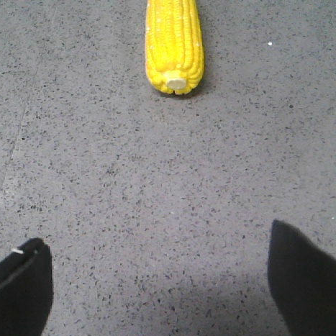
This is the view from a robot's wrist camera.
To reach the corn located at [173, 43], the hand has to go right.
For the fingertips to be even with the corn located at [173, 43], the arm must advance 8.5 inches.
